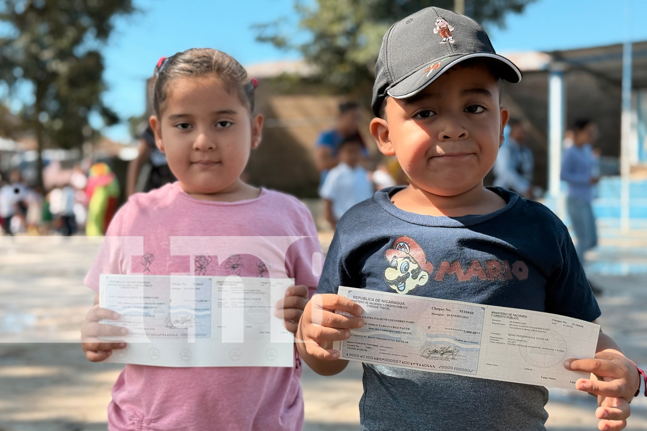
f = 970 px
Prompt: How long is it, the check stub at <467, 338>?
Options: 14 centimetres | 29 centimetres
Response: 29 centimetres

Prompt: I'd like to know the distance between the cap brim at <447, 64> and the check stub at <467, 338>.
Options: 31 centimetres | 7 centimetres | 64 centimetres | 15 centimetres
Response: 31 centimetres

